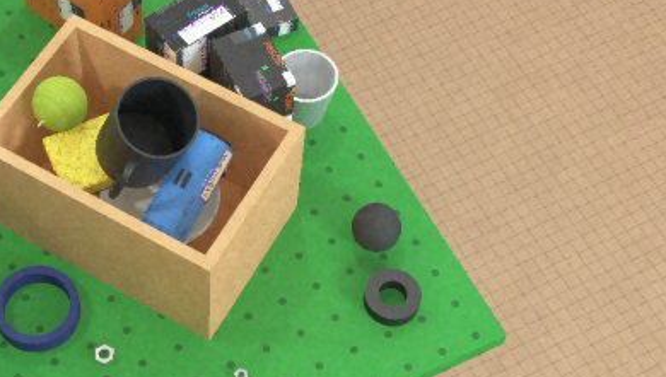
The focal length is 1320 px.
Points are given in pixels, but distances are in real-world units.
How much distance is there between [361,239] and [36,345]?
381 millimetres

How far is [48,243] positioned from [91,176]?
104 millimetres

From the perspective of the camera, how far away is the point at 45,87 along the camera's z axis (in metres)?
1.410

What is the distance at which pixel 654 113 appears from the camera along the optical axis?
2.503 m

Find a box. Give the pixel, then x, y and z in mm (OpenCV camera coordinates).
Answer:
[265, 2], at (-85, -237, 1676)

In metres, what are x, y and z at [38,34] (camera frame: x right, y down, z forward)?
(-0.376, -0.196, 1.655)

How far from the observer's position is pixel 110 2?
154.9 centimetres

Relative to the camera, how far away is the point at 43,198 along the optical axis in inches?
54.56

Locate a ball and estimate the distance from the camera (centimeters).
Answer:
[376,227], 149.1 centimeters

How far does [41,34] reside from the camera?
165.6 centimetres

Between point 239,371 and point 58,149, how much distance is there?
1.033 feet

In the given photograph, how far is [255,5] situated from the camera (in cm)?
167.2

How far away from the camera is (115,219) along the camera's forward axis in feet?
4.385

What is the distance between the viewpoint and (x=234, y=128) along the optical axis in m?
1.461

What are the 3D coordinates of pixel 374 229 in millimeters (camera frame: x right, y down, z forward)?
(46, 46, 1492)

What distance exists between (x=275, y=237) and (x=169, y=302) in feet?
0.537
